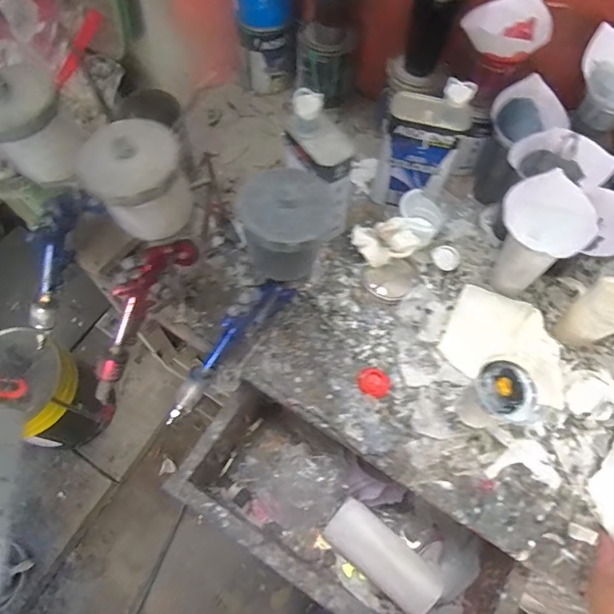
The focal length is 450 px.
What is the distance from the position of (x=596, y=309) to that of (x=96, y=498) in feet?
4.57

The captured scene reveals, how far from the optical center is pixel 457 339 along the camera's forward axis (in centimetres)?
66.0

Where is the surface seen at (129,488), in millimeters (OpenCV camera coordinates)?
(-541, 553, 1385)

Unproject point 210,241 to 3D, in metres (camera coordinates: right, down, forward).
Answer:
(-0.166, -0.114, 0.784)

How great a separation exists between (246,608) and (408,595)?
79.1 centimetres

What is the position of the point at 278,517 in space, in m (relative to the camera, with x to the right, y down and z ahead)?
(-0.048, 0.358, 0.774)

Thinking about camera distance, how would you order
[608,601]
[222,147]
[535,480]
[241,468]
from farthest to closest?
[222,147] → [241,468] → [535,480] → [608,601]

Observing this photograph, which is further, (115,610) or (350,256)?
(115,610)

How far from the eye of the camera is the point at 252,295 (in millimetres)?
608

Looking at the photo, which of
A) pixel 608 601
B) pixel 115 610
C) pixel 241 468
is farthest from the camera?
pixel 115 610

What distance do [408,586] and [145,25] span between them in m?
1.34

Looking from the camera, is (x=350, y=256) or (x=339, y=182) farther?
(x=350, y=256)

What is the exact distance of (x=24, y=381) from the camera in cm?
114.1

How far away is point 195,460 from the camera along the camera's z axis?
0.69 meters

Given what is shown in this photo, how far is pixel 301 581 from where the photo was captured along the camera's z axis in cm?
61.0

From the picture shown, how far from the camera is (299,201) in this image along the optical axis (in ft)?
1.65

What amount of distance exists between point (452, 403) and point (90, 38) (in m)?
1.19

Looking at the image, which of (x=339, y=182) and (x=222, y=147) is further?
(x=222, y=147)

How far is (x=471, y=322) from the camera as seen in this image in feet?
2.22

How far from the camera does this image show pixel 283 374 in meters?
0.68

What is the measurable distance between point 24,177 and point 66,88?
0.26 meters

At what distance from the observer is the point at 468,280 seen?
29.28 inches

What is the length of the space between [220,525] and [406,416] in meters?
0.31
